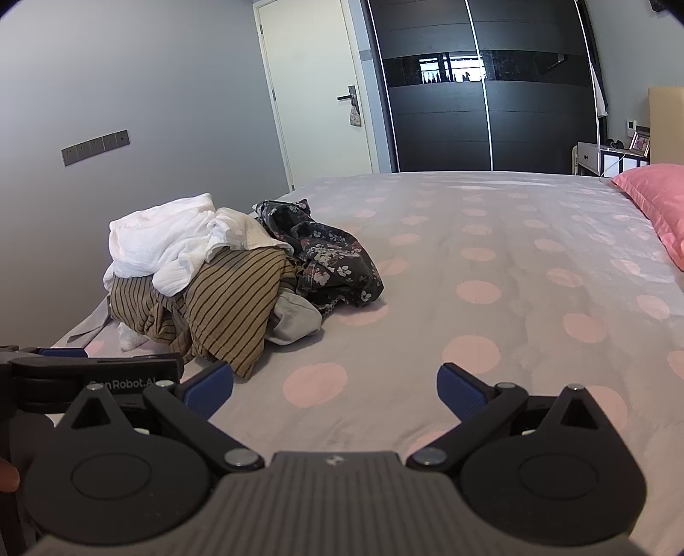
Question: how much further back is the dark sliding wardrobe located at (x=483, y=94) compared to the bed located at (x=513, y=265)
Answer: The depth of the dark sliding wardrobe located at (x=483, y=94) exceeds that of the bed located at (x=513, y=265) by 132.9 centimetres.

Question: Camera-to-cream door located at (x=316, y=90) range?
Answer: The estimated depth of the cream door located at (x=316, y=90) from the camera is 231.8 centimetres.

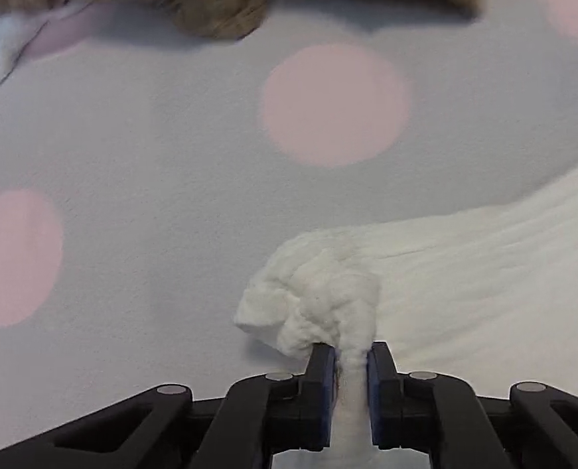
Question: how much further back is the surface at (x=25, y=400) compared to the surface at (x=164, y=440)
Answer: The depth of the surface at (x=25, y=400) exceeds that of the surface at (x=164, y=440) by 12.7 centimetres.

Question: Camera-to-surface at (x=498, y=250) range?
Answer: The estimated depth of the surface at (x=498, y=250) from the camera is 20.4 centimetres.

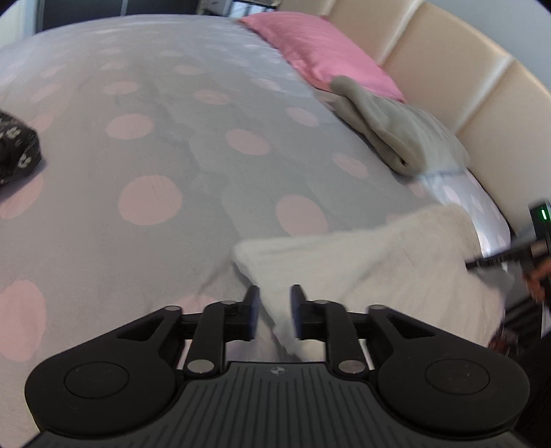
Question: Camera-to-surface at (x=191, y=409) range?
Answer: The estimated depth of the surface at (x=191, y=409) from the camera is 4.3 centimetres.

